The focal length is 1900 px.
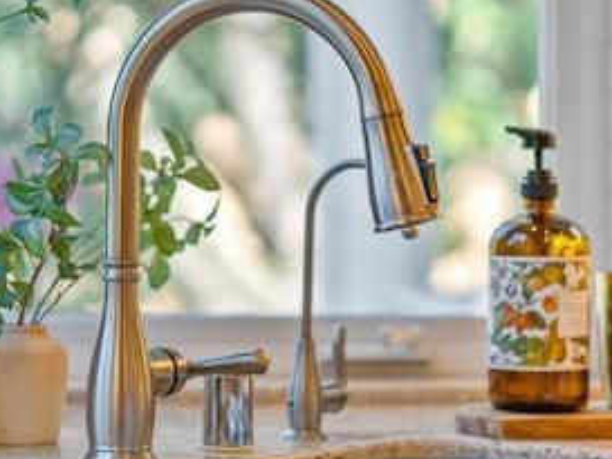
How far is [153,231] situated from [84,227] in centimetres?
8

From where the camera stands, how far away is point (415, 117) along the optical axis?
236 cm

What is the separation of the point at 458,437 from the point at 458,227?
22.4 inches

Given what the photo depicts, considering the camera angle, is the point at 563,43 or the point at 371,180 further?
the point at 563,43

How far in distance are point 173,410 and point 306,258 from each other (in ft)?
1.11

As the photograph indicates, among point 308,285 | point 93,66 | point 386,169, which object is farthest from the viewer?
point 93,66

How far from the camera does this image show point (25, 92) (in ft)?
7.44

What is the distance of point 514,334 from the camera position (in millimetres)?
1892

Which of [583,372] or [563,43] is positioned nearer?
[583,372]

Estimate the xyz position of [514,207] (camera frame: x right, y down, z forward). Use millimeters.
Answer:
(258, -28, 2373)

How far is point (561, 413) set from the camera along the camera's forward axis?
1889 millimetres

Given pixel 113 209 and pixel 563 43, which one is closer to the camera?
pixel 113 209

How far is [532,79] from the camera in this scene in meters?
2.38

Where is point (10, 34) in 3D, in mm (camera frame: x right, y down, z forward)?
(-355, -234, 2255)

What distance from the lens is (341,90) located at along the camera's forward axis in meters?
2.34

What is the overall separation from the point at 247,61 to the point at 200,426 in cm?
53

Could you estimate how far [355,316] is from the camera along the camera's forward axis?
2.31 m

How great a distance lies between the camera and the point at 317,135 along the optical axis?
2.33 metres

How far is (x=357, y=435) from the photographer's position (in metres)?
1.87

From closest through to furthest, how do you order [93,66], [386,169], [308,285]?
[386,169], [308,285], [93,66]

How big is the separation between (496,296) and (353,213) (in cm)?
45

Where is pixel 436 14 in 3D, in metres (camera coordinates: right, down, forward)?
(0.16, -0.27, 2.37)

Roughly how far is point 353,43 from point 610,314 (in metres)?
0.50
